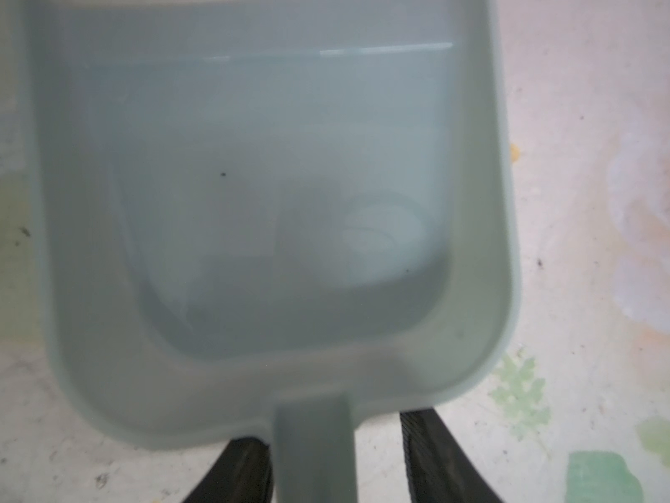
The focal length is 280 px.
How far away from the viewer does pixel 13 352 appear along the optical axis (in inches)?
3.65

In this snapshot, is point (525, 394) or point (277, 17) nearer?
point (277, 17)

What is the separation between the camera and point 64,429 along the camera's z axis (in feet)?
0.317

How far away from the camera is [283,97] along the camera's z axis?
0.286ft

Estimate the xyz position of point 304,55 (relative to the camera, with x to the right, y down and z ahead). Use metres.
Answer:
(-0.009, -0.057, 0.086)

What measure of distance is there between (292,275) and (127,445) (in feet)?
0.252

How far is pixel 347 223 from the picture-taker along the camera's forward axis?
93 millimetres

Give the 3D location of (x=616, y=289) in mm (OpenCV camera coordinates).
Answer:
(108, 13, 105)

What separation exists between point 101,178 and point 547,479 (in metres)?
0.189

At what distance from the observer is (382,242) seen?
95 millimetres

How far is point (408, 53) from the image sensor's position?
0.088 metres

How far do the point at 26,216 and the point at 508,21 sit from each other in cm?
16.4

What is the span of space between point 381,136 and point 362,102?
1.2cm

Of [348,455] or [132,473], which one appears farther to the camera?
[132,473]

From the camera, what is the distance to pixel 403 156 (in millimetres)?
92

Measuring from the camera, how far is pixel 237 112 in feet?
0.285

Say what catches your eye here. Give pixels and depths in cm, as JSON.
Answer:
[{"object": "grey-blue dustpan", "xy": [256, 196], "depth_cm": 9.0}]
